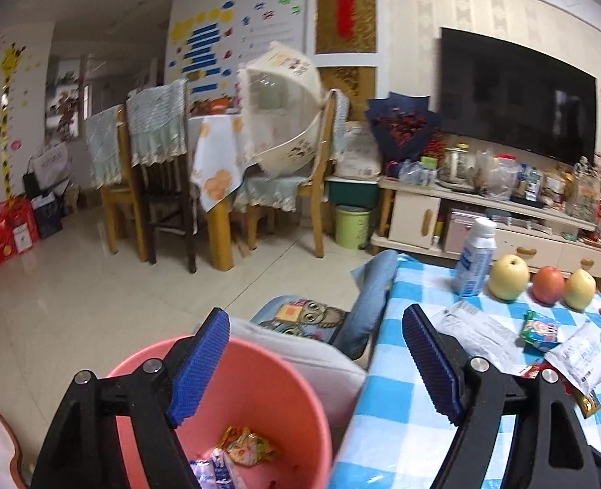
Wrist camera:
Estimate the distance from the camera to the spot at 454,95. Give it in m.
1.23 meters

Estimate the distance from the camera to the pink bin seen at 302,414. Give it in m.
0.20 meters

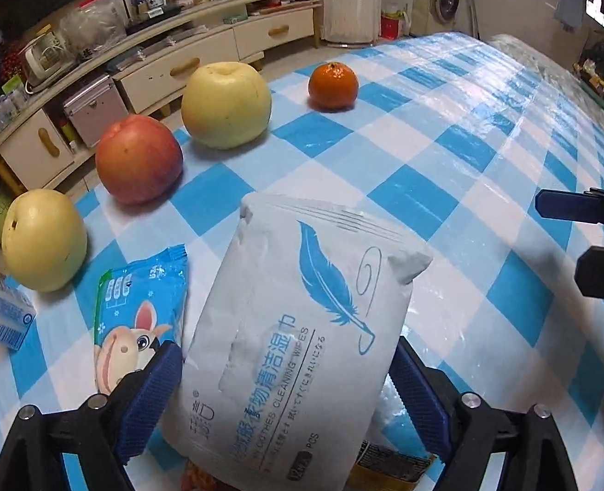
Estimate the distance from the camera to the yellow apple seen at 225,105. Give it in m.
0.20 meters

Estimate the distance from the camera to the red apple seen at 138,158. Give it in m.
0.17 meters

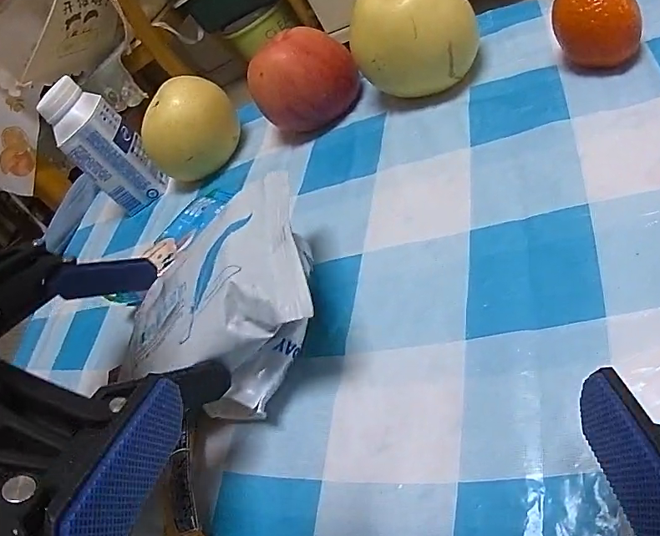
Estimate the distance from the camera to the spot at 339,363. Give it in m.
0.23 meters

Estimate the distance from the camera to the pack seen at 223,293. Give it in m.
0.20 meters

